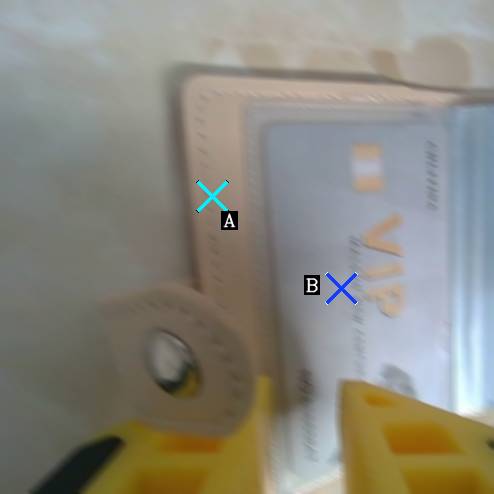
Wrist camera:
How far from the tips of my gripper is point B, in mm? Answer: Something like 27 mm.
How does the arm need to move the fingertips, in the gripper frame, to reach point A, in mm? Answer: Head 20 mm to the left, 45 mm up and 12 mm forward.
